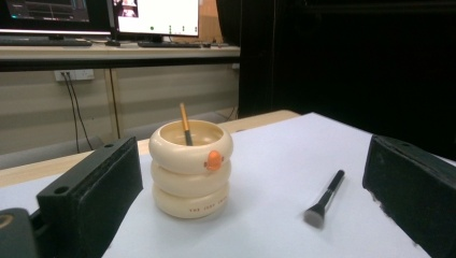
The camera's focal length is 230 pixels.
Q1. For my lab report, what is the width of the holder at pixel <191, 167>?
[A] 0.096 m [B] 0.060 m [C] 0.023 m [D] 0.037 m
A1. A

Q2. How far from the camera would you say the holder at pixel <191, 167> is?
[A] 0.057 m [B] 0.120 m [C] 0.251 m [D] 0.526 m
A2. C

